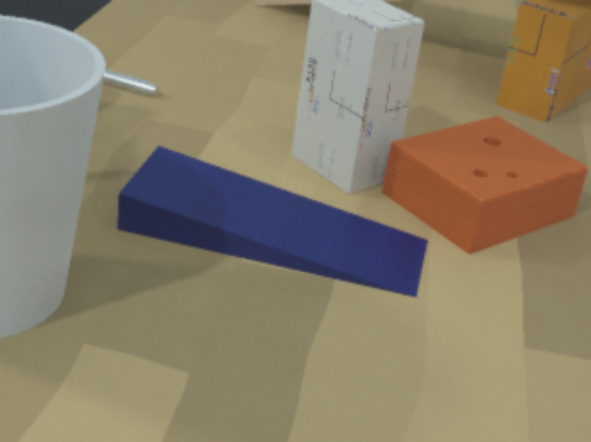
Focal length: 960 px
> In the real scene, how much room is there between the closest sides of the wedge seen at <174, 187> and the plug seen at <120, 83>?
84 millimetres
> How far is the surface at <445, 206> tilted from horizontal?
90 degrees
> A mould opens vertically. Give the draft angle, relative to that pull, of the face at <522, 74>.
0 degrees
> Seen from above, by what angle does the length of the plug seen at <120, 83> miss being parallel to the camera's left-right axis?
20 degrees
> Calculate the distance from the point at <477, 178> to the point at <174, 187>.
128 millimetres
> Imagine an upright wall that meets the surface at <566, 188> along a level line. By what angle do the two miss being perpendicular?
90 degrees
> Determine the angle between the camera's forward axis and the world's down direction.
59 degrees
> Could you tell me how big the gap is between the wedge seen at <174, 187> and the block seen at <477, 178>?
8 millimetres
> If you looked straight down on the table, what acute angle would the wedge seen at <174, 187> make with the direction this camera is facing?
81 degrees
